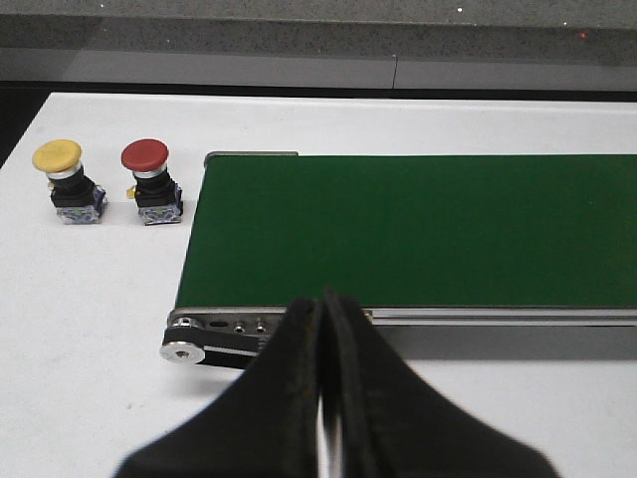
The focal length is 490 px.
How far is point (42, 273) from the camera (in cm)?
41.9
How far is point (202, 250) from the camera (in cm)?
34.9
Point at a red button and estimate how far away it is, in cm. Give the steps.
Pixel: (144, 154)
Edges: (121, 155), (167, 155)
Size in the image = 167 - 121 = 46 px
Physical size ~ 3.7 cm
Distance = focal length * physical size / size in the image = 490 * 3.7 / 46 = 39.4 cm
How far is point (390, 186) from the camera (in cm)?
39.6
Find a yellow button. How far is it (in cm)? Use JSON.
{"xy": [56, 156], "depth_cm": 40.7}
